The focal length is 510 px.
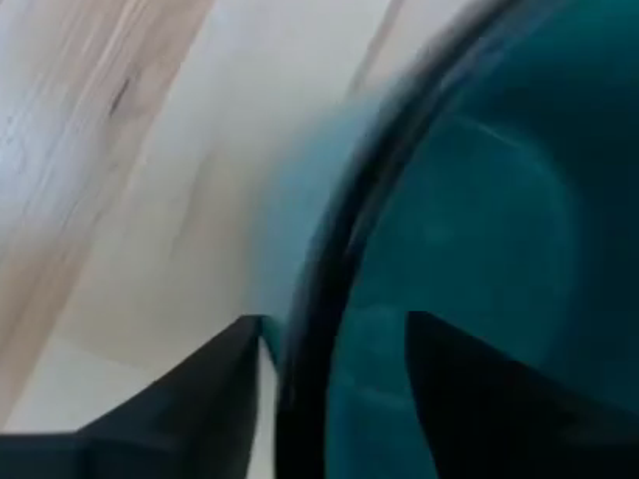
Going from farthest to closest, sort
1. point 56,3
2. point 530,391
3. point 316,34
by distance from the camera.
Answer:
1. point 316,34
2. point 56,3
3. point 530,391

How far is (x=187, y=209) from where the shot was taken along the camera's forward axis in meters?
0.136

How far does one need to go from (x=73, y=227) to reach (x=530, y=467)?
0.115m

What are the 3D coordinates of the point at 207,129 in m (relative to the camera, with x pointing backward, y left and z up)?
(-0.135, 0.031, 0.030)

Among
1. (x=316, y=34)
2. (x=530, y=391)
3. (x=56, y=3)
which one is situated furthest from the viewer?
(x=316, y=34)

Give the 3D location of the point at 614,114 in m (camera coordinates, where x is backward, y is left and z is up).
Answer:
(-0.133, -0.075, 0.032)

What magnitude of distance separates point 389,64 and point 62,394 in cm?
13.1

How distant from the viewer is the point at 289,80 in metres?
0.141

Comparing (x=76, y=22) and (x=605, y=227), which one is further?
(x=605, y=227)

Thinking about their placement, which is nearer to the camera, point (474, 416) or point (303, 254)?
point (474, 416)

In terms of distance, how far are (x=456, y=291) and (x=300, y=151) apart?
0.200 ft

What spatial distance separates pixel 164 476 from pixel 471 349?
57 millimetres

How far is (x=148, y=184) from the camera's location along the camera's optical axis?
0.433ft

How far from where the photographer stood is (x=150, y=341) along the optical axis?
0.136 meters

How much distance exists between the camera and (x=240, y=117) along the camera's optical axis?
0.138 m

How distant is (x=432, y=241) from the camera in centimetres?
14.6

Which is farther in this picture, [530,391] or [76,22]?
[76,22]

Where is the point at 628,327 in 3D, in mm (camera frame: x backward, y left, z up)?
(-145, -86, -25)

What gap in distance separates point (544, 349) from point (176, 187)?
4.65 inches

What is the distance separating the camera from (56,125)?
0.124m

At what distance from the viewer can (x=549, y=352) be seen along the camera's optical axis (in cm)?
15.4

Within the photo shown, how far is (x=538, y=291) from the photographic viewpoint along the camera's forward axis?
0.510 ft

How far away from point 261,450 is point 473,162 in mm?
104
